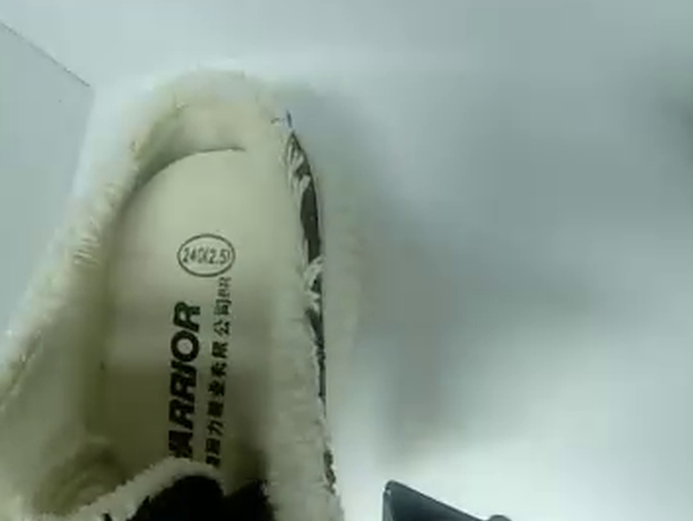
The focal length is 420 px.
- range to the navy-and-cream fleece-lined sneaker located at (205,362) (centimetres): 9.7
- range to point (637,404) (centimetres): 11.7
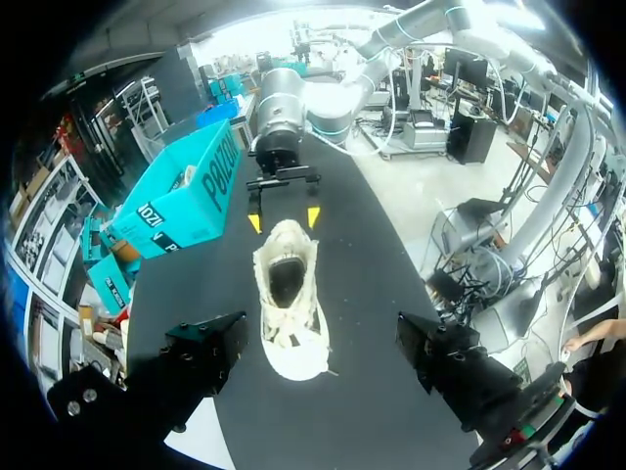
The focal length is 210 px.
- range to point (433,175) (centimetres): 155.2
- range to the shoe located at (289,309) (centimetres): 23.7
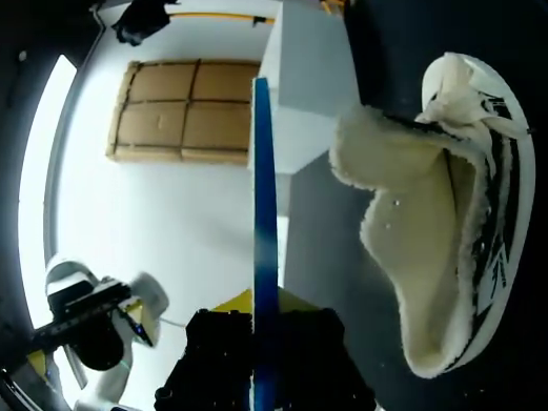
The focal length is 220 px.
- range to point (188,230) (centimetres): 140.7
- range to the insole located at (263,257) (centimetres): 7.8
